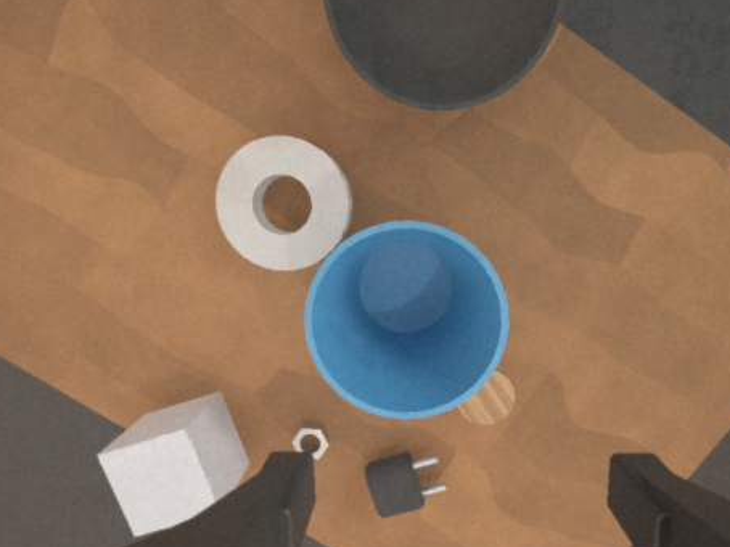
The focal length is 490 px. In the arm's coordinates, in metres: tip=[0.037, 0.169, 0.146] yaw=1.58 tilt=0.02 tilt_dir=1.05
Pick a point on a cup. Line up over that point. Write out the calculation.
Cup: at (406, 319)
Going straight down, the gripper lands at: (424, 304)
Gap right in the image ≈ -0.011 m
Gap up in the image ≈ -0.009 m
Image right, in the arm's axes = (cos(yaw), sin(yaw)) = (cos(1.58), sin(1.58)) = (-0.009, 1.000)
Image up, in the arm's axes = (-sin(yaw), cos(yaw)) = (-1.000, -0.009)
Move = gap right × image right + gap up × image up = -0.011 × (-0.009, 1.000) + (-0.009) × (-1.000, -0.009) = (0.009, -0.011) m
Target = tip + move = (0.037, 0.169) + (0.009, -0.011) = (0.046, 0.158) m
Distance to move = √(0.009² + (-0.011)²) = 0.014 m
Lined up already (within 0.02 m)? 0.014 < 0.02, so yes
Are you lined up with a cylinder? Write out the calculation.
Cylinder: at (491, 399)
Going straight down, the gripper lands at: (424, 304)
Gap right in the image ≈ 0.036 m
Gap up in the image ≈ -0.050 m
Image right, in the arm's axes = (cos(yaw), sin(yaw)) = (cos(1.58), sin(1.58)) = (-0.009, 1.000)
Image up, in the arm's axes = (-sin(yaw), cos(yaw)) = (-1.000, -0.009)
Move = gap right × image right + gap up × image up = 0.036 × (-0.009, 1.000) + (-0.050) × (-1.000, -0.009) = (0.050, 0.036) m
Target = tip + move = (0.037, 0.169) + (0.050, 0.036) = (0.087, 0.205) m
Distance to move = √(0.050² + 0.036²) = 0.062 m
Lined up (within 0.02 m)? 0.062 ≥ 0.02, so no
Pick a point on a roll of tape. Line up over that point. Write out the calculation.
Roll of tape: at (251, 217)
Going straight down, the gripper lands at: (424, 304)
Gap right in the image ≈ -0.094 m
Gap up in the image ≈ 0.052 m
Image right, in the arm's axes = (cos(yaw), sin(yaw)) = (cos(1.58), sin(1.58)) = (-0.009, 1.000)
Image up, in the arm's axes = (-sin(yaw), cos(yaw)) = (-1.000, -0.009)
Move = gap right × image right + gap up × image up = -0.094 × (-0.009, 1.000) + 0.052 × (-1.000, -0.009) = (-0.051, -0.094) m
Target = tip + move = (0.037, 0.169) + (-0.051, -0.094) = (-0.014, 0.075) m
Distance to move = √((-0.051)² + (-0.094)²) = 0.107 m
Lined up already (within 0.02 m)? 0.107 ≥ 0.02, so no
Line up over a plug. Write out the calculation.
Plug: at (399, 485)
Going straight down, the gripper lands at: (424, 304)
Gap right in the image ≈ -0.016 m
Gap up in the image ≈ -0.105 m
Image right, in the arm's axes = (cos(yaw), sin(yaw)) = (cos(1.58), sin(1.58)) = (-0.009, 1.000)
Image up, in the arm's axes = (-sin(yaw), cos(yaw)) = (-1.000, -0.009)
Move = gap right × image right + gap up × image up = -0.016 × (-0.009, 1.000) + (-0.105) × (-1.000, -0.009) = (0.105, -0.015) m
Target = tip + move = (0.037, 0.169) + (0.105, -0.015) = (0.142, 0.154) m
Distance to move = √(0.105² + (-0.015)²) = 0.106 m
Lined up already (within 0.02 m)? 0.106 ≥ 0.02, so no
